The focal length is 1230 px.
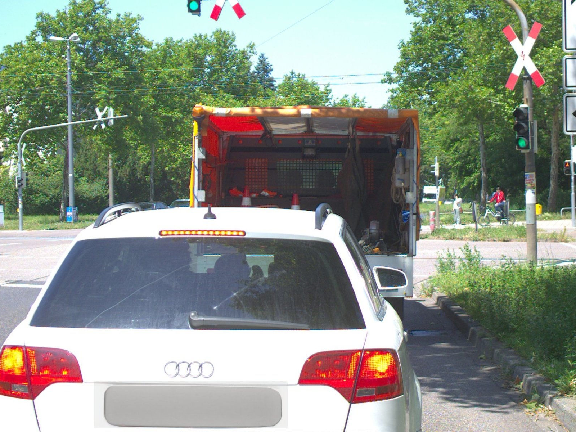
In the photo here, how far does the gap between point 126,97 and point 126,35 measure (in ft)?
14.6

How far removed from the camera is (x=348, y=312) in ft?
14.5

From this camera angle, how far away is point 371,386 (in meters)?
4.49

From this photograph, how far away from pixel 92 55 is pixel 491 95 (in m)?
26.6

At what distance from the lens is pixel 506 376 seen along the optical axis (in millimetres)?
10445

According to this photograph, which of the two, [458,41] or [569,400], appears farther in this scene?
[458,41]

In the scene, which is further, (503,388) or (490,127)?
(490,127)

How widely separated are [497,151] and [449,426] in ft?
229

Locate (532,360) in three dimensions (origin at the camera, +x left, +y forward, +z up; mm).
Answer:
(-2067, 10431, -1209)

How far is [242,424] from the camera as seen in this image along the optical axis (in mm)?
4360

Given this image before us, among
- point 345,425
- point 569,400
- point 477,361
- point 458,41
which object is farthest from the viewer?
point 458,41

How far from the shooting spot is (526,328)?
1170 cm

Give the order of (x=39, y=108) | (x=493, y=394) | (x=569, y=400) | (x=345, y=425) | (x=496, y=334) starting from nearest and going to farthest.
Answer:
(x=345, y=425) < (x=569, y=400) < (x=493, y=394) < (x=496, y=334) < (x=39, y=108)

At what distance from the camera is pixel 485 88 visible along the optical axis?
6113 centimetres

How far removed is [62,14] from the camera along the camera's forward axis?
260ft

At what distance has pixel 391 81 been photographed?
2762 inches

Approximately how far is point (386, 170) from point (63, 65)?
61.1 metres

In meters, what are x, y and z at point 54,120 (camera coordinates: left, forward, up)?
(14.07, 74.43, 5.76)

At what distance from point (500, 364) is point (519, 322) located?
0.80 meters

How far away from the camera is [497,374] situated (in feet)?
34.7

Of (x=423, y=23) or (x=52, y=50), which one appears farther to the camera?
(x=52, y=50)

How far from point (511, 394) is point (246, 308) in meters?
4.03

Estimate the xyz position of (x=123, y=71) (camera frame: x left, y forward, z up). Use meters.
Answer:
(10.05, 75.21, 8.77)
